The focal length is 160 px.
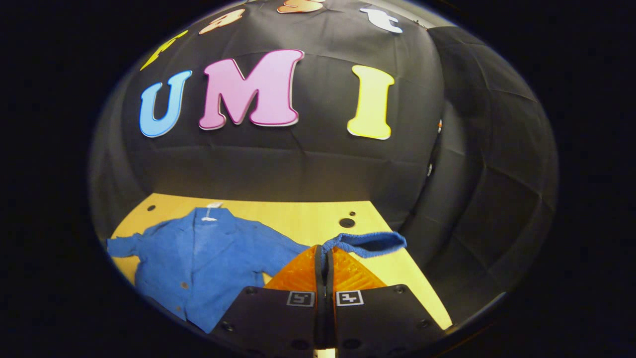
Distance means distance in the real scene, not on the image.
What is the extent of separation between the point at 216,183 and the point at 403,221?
0.891 metres

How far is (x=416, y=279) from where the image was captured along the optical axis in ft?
0.806

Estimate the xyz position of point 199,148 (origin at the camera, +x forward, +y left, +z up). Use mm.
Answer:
(437, 426, 141)

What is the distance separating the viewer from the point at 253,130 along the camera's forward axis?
0.437 m

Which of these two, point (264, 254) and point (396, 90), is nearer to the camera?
point (264, 254)

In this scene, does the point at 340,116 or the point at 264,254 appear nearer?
the point at 264,254

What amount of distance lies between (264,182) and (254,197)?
8.8cm

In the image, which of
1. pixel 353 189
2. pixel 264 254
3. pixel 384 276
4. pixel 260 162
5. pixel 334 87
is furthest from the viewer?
pixel 353 189

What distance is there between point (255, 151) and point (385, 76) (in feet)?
1.755

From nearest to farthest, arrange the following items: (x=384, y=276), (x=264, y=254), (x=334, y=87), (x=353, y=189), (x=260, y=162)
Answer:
(x=384, y=276), (x=264, y=254), (x=334, y=87), (x=260, y=162), (x=353, y=189)

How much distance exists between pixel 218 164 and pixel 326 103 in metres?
0.432

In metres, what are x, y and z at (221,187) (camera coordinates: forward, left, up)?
(0.533, 0.380, -0.015)

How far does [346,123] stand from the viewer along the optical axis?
0.463 metres

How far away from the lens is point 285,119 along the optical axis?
1.407 feet

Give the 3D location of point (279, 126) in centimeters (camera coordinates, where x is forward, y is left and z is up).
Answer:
(44.1, 12.0, 19.5)

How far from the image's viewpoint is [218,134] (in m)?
0.423

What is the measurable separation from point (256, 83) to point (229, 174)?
363 millimetres

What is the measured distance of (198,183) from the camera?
510mm

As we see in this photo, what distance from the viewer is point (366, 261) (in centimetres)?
31.8

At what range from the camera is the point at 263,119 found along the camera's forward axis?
0.418m

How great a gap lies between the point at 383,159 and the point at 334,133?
21.5cm

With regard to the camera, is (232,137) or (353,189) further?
(353,189)

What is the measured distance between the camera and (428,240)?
589mm
